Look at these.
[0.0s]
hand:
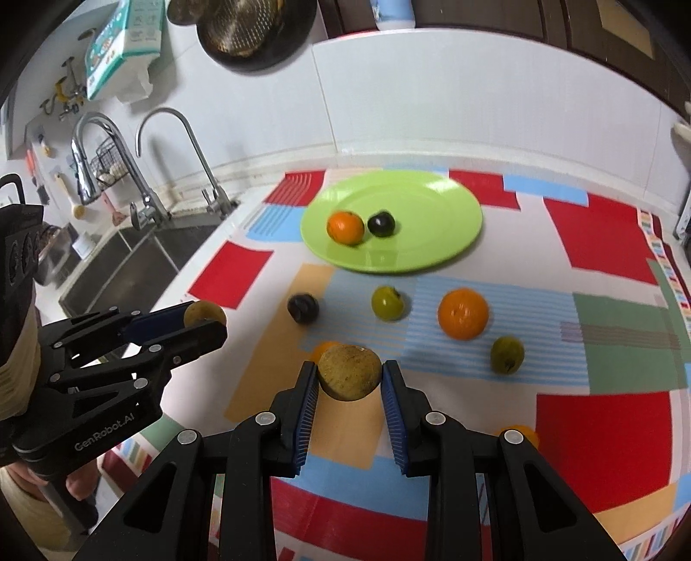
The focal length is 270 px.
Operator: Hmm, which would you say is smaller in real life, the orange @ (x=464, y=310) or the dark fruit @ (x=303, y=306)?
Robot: dark fruit
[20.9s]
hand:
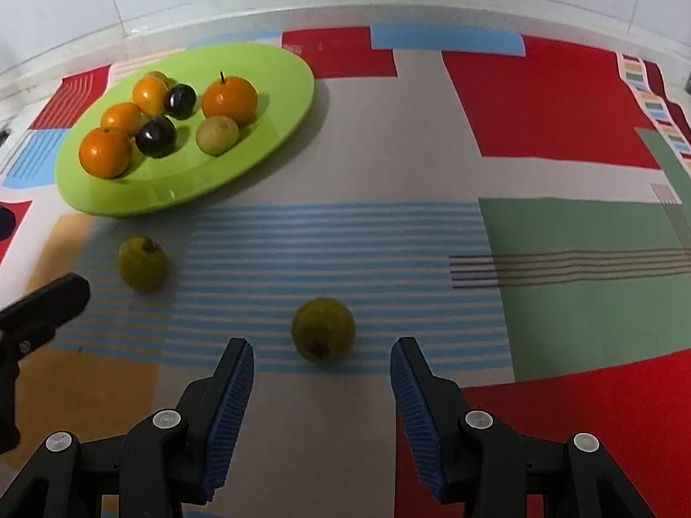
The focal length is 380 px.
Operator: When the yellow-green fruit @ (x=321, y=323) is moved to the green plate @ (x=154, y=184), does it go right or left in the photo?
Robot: left
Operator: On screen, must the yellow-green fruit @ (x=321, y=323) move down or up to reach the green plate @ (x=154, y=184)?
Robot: up
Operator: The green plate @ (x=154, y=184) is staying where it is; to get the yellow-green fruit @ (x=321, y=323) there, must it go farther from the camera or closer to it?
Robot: farther
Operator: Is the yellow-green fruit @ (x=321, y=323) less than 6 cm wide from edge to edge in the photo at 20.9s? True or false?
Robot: true
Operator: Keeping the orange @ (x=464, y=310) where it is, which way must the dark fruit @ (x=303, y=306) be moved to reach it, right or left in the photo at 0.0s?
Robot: right
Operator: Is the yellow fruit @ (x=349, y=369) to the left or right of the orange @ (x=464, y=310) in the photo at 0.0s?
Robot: left
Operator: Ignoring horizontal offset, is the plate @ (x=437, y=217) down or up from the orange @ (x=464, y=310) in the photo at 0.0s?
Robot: up
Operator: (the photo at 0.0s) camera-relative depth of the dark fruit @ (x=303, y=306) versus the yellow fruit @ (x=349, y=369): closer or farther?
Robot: farther
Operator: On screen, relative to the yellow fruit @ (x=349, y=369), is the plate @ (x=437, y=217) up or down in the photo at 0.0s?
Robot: up
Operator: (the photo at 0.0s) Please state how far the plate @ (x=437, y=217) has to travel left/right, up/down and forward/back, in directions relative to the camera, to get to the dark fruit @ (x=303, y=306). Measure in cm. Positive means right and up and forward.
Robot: -14, -10, -7
